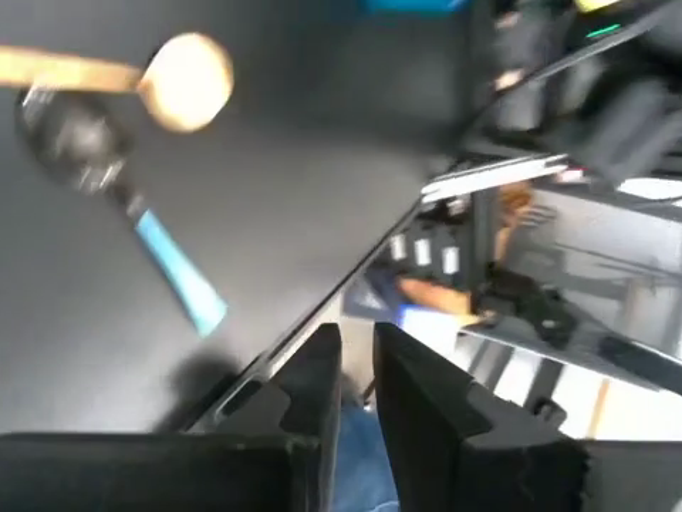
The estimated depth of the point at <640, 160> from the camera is 34.5 cm.
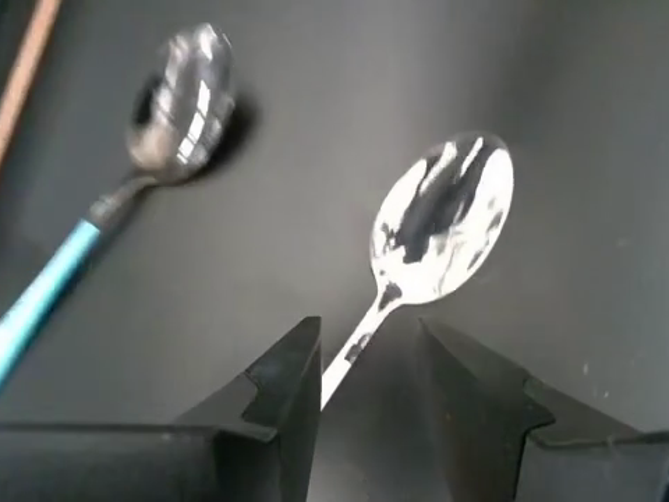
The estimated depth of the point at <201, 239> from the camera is 15.8 cm.
